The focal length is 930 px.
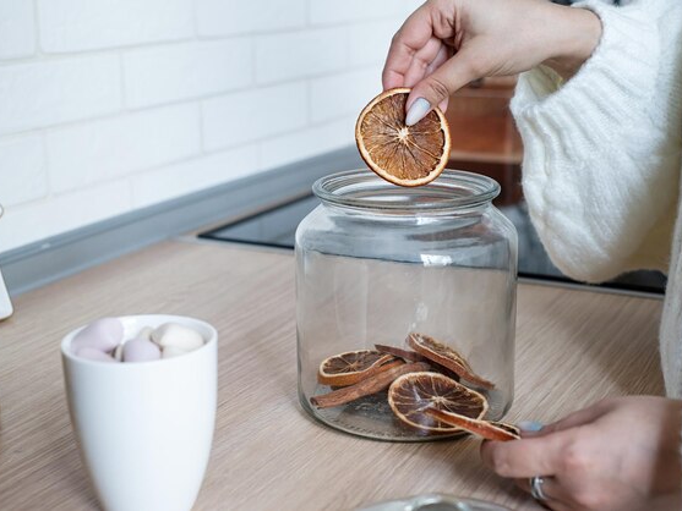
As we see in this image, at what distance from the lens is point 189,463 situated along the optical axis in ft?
1.93

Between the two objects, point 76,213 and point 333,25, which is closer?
point 76,213

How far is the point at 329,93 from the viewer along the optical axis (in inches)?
72.2

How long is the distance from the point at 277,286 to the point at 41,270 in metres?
0.30

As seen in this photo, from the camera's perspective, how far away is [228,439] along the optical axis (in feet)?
2.42

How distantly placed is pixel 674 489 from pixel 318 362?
0.33m

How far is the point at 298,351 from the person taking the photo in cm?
80

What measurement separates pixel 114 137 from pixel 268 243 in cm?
26

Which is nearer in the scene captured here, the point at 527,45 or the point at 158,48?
the point at 527,45

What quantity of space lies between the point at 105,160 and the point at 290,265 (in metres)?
0.30

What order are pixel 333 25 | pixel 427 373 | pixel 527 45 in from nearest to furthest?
1. pixel 427 373
2. pixel 527 45
3. pixel 333 25

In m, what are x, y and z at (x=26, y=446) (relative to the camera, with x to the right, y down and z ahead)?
(-0.25, 0.15, 0.73)

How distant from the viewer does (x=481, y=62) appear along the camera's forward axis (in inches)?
34.8

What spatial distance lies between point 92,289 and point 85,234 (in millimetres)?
122

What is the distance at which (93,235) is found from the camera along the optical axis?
4.09 feet

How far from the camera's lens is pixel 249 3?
5.09 ft

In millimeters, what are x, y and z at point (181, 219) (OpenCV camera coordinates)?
(-241, -55, 1417)

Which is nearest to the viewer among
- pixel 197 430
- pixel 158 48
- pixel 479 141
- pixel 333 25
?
pixel 197 430

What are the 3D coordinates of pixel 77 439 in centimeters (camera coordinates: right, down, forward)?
(-16, 11, 58)

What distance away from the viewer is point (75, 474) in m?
0.69

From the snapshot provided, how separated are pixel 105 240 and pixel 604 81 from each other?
27.4 inches

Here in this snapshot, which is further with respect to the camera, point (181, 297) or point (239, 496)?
point (181, 297)

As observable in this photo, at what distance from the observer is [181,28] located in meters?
1.40
